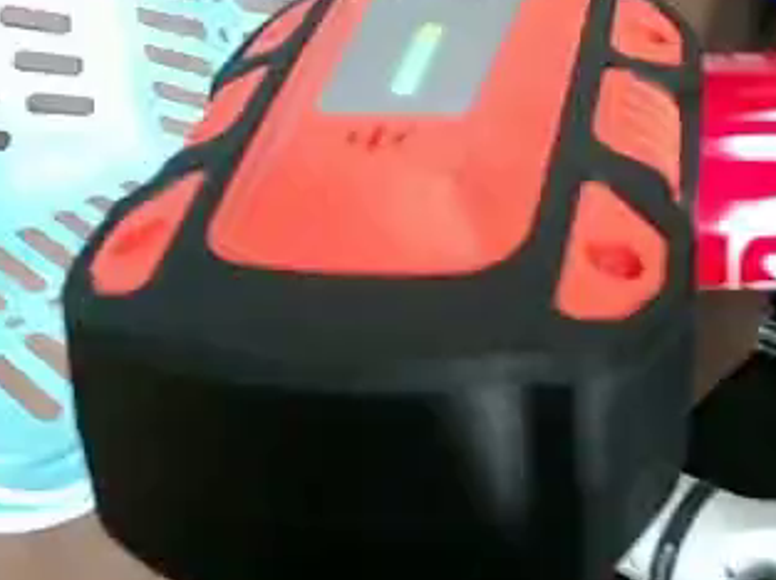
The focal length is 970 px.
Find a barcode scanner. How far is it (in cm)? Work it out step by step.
Pixel: (407, 244)
Edges: (73, 271), (695, 286)
Apparent size = sqrt((695 - 73)^2 + (286 - 271)^2) = 622 px
Physical size ≈ 5.8 cm
Depth = focal length * physical size / apparent size = 970 * 5.8 / 622 = 9.0 cm
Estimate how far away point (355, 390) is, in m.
0.077
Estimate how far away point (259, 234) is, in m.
0.090
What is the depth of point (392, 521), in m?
0.080
